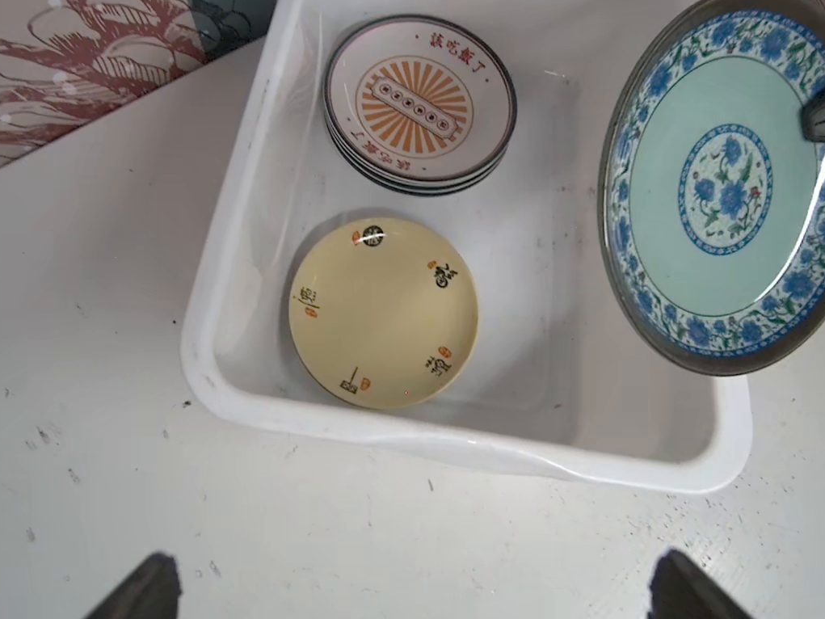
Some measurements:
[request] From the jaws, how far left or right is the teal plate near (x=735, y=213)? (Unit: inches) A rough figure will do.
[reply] 6 inches to the right
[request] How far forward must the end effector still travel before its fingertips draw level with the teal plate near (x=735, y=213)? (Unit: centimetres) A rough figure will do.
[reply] around 17 centimetres
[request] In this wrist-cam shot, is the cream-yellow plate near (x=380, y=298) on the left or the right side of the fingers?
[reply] left
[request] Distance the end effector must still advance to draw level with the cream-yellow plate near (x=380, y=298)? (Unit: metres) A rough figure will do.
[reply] around 0.33 metres
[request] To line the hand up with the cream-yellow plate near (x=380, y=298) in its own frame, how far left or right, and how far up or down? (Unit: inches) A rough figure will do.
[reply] 1 inch to the left, then 5 inches down
